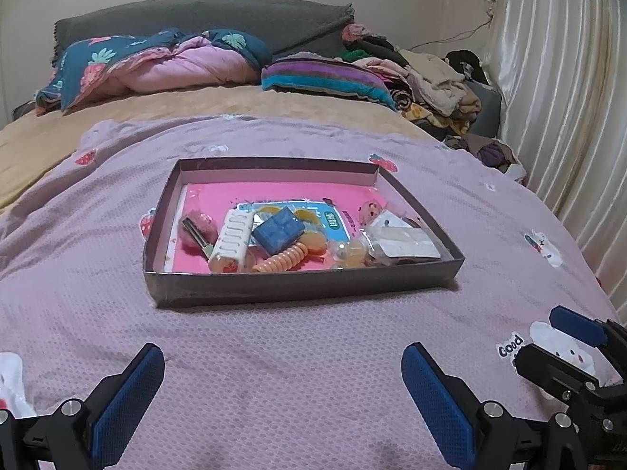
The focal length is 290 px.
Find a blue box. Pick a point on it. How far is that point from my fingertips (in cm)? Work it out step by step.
Where the fingertips would meet: at (280, 343), depth ≈ 13.1 cm
Blue box: at (282, 229), depth ≈ 27.2 cm
Ahead = object depth - fingertip depth = 27.2 - 13.1 = 14.1 cm
Right of the fingertips ≈ 0.2 cm
Down from the fingertips ≈ -7.0 cm
Straight-line distance = √(ahead² + right² + down²) = √(14.1² + 0.2² + (-7.0)²) = 15.7 cm
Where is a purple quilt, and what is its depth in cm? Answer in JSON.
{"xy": [282, 450], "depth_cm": 15.5}
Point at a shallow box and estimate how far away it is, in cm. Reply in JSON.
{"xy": [171, 289], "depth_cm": 21.7}
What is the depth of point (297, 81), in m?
1.05
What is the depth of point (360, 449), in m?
0.16
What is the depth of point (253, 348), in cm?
21.1
